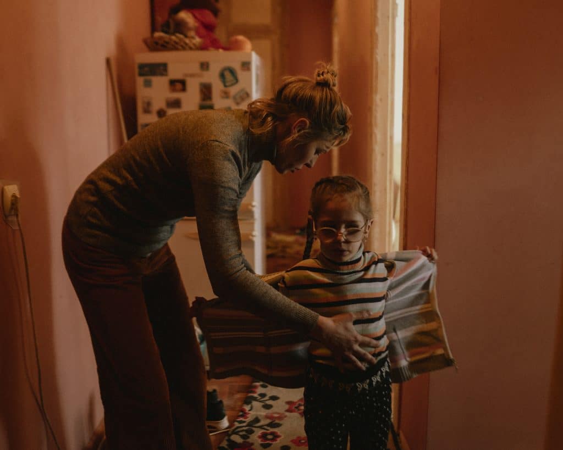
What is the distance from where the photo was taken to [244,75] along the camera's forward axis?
103 inches

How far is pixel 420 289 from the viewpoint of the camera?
4.71 ft

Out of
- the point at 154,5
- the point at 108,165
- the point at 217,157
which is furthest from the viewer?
the point at 154,5

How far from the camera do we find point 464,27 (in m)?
1.38

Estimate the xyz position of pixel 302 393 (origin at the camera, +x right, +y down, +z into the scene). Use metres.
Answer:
(0.10, 0.79, 2.39)

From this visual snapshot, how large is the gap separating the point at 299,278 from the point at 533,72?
2.66ft

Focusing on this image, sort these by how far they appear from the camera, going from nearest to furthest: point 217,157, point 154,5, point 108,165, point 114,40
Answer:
point 217,157 < point 108,165 < point 114,40 < point 154,5

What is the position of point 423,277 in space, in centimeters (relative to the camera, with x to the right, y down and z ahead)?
(39, 15, 142)

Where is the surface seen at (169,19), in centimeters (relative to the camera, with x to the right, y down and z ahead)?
(-64, -116, 289)

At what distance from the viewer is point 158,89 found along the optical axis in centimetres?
265

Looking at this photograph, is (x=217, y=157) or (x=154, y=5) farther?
(x=154, y=5)

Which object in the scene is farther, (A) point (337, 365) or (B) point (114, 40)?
(B) point (114, 40)

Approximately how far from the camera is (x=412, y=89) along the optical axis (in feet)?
5.08

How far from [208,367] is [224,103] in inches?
55.0

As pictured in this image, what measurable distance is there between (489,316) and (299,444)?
0.89m

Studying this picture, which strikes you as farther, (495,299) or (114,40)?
(114,40)

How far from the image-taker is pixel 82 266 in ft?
4.14

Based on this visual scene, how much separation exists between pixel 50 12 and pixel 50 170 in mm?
486

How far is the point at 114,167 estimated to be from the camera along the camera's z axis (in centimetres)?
126

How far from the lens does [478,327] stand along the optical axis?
149 cm

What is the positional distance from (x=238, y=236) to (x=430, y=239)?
2.15ft

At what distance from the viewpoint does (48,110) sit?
1552mm

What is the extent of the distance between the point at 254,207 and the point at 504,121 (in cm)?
150
